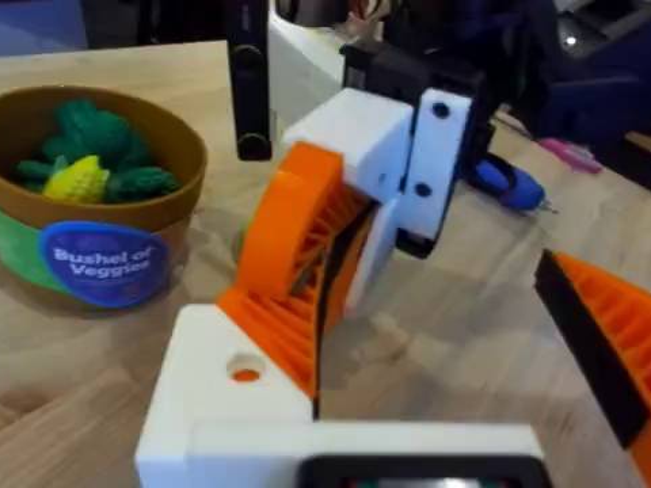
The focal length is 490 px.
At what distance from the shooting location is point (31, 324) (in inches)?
11.74

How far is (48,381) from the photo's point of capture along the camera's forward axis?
0.900 ft

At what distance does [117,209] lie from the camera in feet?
0.846

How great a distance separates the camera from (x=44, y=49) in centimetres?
142.8

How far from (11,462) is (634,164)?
6.300 feet

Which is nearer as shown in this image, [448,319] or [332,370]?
[332,370]

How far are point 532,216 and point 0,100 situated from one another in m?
0.585

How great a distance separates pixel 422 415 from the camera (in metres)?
0.342

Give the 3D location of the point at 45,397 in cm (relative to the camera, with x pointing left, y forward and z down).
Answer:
(15.4, 26.6, 8.5)

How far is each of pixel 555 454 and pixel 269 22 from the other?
0.352 m

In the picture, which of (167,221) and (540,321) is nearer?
(167,221)

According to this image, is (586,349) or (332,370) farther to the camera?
(332,370)

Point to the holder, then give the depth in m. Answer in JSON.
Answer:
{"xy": [83, 216], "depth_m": 0.253}

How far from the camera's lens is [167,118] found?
35.3 centimetres

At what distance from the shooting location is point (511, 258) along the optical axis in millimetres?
548

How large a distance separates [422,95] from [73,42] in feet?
5.300

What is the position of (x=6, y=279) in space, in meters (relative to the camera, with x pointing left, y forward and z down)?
(0.210, 0.317, 0.024)

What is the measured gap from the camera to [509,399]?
0.380m
